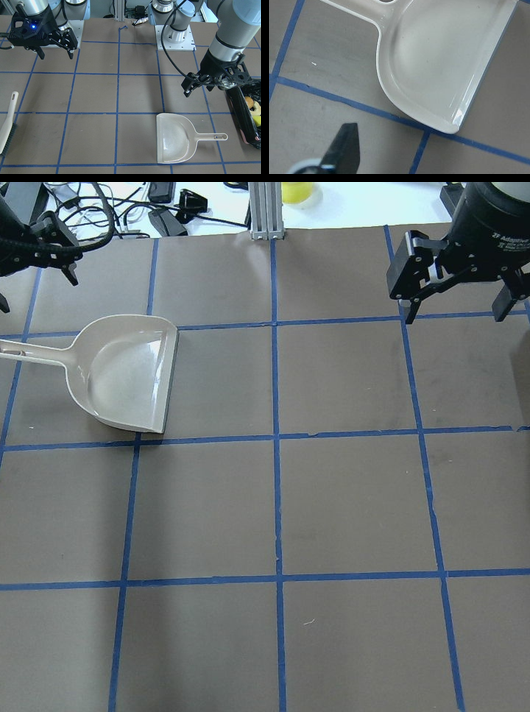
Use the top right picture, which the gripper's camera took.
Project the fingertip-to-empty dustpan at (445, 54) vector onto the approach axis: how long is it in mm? Close to 279 mm.
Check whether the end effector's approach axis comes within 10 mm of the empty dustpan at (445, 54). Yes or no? No
